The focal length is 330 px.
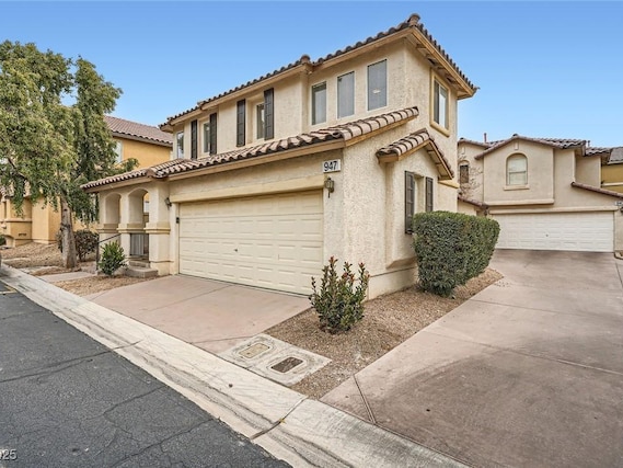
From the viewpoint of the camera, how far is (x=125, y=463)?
2722mm

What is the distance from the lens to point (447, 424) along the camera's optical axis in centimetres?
323

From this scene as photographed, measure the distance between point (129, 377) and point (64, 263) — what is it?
1220 cm

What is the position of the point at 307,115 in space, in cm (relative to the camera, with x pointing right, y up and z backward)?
(-14, 377, -1059)

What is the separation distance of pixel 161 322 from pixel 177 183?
19.3 feet

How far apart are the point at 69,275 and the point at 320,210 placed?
10.0m

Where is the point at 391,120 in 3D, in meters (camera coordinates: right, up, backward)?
(1.79, 2.55, -7.46)

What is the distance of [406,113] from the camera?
8138 mm

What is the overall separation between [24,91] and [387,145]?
39.7 feet

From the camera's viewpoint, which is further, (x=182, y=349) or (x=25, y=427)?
(x=182, y=349)

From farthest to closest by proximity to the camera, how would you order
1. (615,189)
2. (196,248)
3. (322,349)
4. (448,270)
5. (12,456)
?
(615,189) → (196,248) → (448,270) → (322,349) → (12,456)

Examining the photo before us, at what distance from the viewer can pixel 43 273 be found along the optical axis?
1213 centimetres

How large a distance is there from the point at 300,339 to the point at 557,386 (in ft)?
11.1

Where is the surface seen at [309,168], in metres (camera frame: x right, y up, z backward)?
(-0.05, 1.45, -7.32)

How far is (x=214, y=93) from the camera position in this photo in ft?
41.3

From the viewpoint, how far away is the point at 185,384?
415 centimetres

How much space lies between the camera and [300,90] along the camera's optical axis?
10.5 meters

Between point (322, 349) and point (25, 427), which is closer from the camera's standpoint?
point (25, 427)

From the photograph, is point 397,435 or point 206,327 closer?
point 397,435

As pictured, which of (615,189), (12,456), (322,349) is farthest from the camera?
(615,189)

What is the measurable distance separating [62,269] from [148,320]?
9.26m

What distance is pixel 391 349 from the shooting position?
5085 millimetres

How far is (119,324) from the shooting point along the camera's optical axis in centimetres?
634
